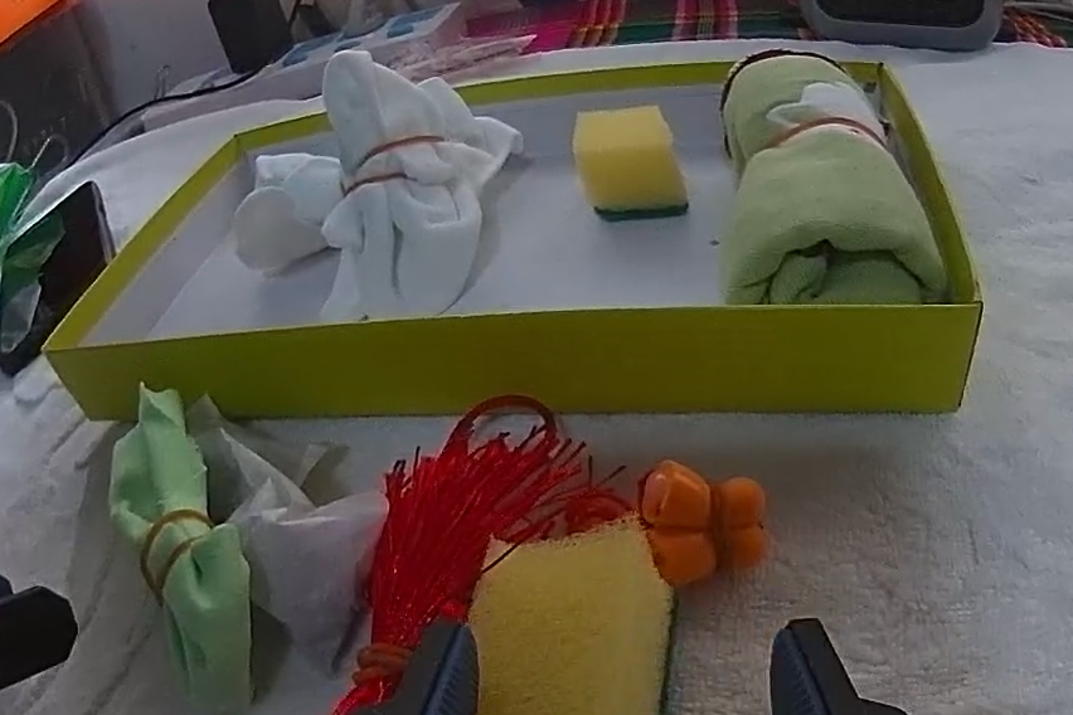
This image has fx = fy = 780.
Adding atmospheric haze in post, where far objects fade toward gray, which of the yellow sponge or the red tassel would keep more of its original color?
The red tassel.
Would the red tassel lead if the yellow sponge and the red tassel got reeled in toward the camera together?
Yes.
